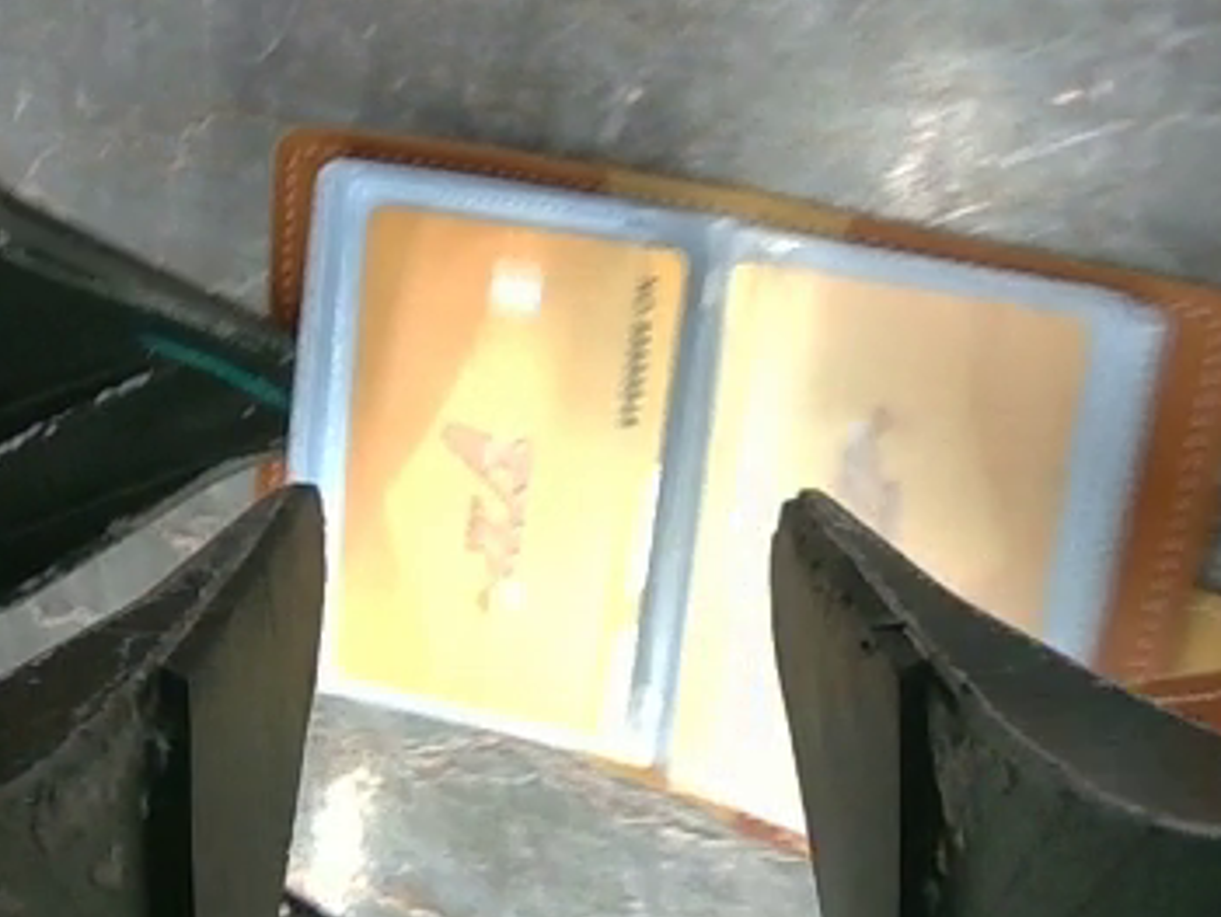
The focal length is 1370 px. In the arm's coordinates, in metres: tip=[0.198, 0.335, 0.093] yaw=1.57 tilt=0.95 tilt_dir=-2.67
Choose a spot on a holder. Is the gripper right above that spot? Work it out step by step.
Holder: pixel (744, 496)
Where the gripper would land: (794, 448)
Offset right in the image ≈ -0.008 m
Offset up in the image ≈ -0.008 m
Image right, in the arm's axes = (cos(yaw), sin(yaw)) = (cos(1.57), sin(1.57)) = (0.001, 1.000)
Image up, in the arm's axes = (-sin(yaw), cos(yaw)) = (-1.000, 0.001)
Move = offset right · image right + offset up · image up = -0.008 · (0.001, 1.000) + (-0.008) · (-1.000, 0.001) = (0.008, -0.008) m
Goal = tip + move = (0.198, 0.335) + (0.008, -0.008) = (0.206, 0.327) m
Distance to move = √(0.008² + (-0.008)²) = 0.011 m
Lined up (within 0.02 m)? 0.011 < 0.02, so yes
